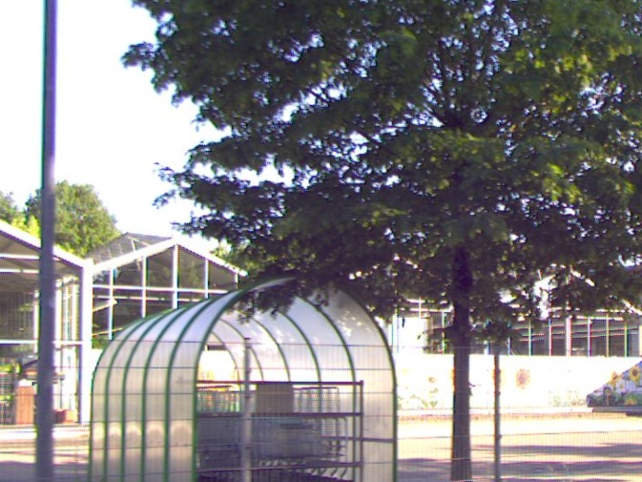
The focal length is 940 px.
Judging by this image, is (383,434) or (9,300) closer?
(383,434)

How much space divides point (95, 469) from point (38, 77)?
5872 millimetres

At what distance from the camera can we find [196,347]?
30.7ft

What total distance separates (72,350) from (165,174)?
1395 cm

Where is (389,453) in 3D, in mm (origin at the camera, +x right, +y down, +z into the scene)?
(755, 2227, 10077)

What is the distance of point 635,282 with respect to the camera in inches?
357

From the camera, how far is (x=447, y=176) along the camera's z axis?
8.64 m

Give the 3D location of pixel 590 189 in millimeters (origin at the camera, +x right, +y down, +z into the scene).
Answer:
(2344, -435, 8043)

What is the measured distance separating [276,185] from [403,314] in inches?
114

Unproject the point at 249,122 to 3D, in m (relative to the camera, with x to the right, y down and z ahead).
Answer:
(-0.63, -1.03, 8.96)

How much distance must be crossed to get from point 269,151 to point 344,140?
915 millimetres

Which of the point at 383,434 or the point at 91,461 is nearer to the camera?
the point at 383,434

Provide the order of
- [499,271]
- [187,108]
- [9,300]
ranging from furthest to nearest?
[9,300]
[187,108]
[499,271]

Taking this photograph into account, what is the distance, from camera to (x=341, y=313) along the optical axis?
10909mm

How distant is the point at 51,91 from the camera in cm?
806

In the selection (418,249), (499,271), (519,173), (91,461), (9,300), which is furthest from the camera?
(9,300)

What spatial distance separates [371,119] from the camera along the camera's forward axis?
9.46 metres

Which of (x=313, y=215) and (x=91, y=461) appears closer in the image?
(x=313, y=215)

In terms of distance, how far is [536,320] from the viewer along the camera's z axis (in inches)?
407

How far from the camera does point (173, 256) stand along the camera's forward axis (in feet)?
95.6

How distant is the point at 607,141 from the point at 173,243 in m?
21.7

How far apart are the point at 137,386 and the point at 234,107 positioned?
3.53 meters

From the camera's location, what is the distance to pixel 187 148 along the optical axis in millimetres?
9252
